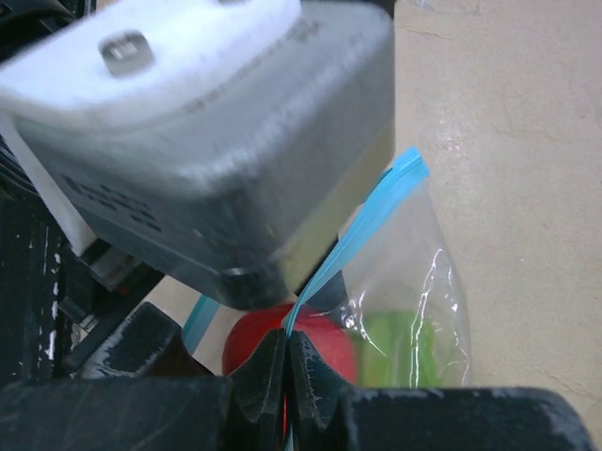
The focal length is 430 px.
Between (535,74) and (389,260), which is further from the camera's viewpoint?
(535,74)

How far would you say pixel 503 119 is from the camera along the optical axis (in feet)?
1.006

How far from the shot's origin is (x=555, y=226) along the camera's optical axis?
0.290 metres

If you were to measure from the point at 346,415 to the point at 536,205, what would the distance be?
0.306 meters

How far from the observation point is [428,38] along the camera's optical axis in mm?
321

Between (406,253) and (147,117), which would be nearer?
(147,117)

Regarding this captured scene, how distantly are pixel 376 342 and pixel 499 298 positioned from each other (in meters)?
0.089

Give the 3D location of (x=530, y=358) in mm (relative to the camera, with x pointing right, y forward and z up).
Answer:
(146, 273, -85)

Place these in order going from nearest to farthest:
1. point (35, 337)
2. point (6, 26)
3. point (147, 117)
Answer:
1. point (147, 117)
2. point (6, 26)
3. point (35, 337)

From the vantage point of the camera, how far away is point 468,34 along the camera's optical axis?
32.1 cm

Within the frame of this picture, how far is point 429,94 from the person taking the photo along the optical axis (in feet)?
1.022

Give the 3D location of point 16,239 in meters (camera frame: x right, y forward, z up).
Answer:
(-0.196, 0.290, -0.010)

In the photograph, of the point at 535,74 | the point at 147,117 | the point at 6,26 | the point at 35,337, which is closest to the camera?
the point at 147,117

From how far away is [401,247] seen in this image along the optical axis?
0.938 feet

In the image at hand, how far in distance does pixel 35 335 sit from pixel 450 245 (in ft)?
0.924

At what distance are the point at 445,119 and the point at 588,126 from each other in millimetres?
101

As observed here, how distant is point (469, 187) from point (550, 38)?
0.440 ft

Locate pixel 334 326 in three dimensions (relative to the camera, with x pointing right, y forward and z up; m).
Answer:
(0.015, 0.201, -0.047)

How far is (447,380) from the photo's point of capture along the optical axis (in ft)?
0.870

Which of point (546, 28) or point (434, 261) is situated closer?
point (434, 261)

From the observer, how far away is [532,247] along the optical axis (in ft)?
0.943

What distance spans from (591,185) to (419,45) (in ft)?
0.511

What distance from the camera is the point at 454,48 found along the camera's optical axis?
1.046 ft
